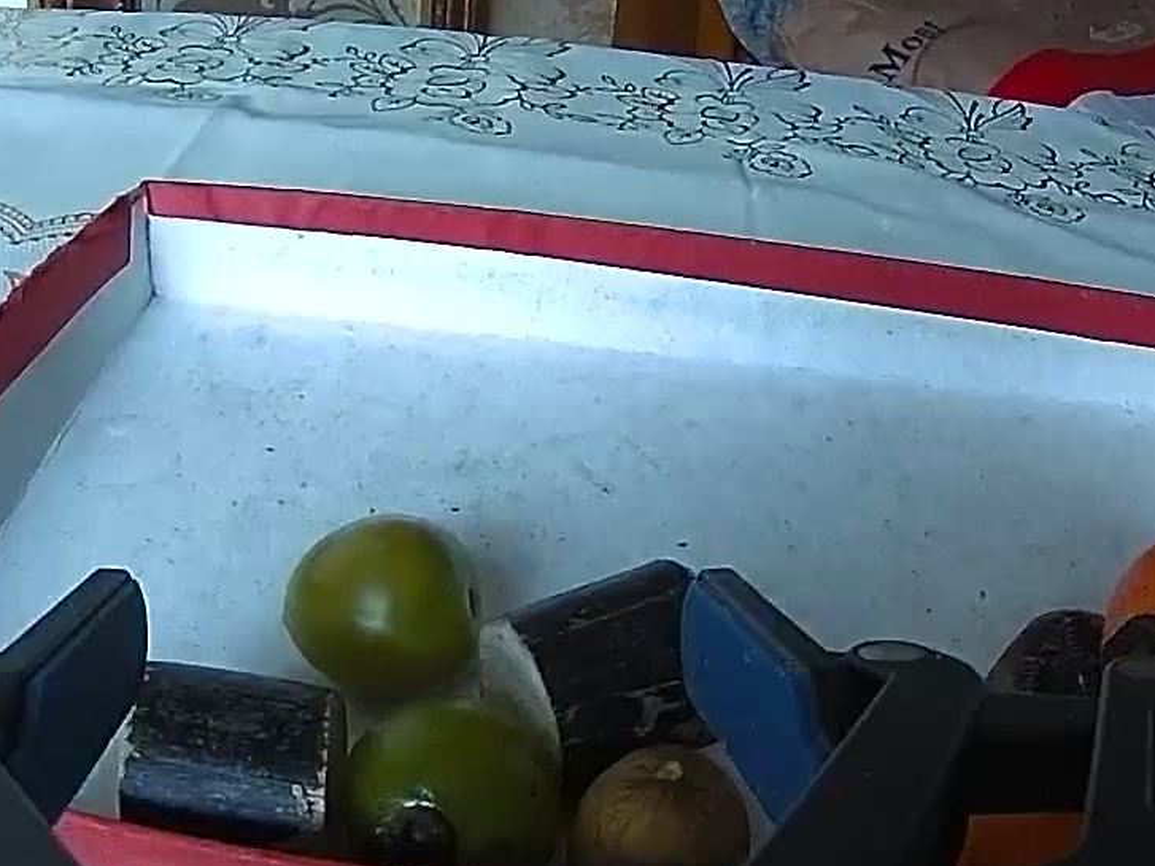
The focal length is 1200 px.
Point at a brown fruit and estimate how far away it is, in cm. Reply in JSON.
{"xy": [663, 822], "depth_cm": 15.8}
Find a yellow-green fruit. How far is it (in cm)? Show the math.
Location: (380, 593)
Edge pixels: (288, 633), (471, 584)
Size in the image = √((471 - 288)² + (633 - 584)²) = 189 px
Physical size ≈ 3.3 cm
Depth = focal length × physical size / size in the image = 1200 × 3.3 / 189 = 21.0 cm
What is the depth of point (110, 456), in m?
0.265
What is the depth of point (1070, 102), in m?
0.931
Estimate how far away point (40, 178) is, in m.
0.405
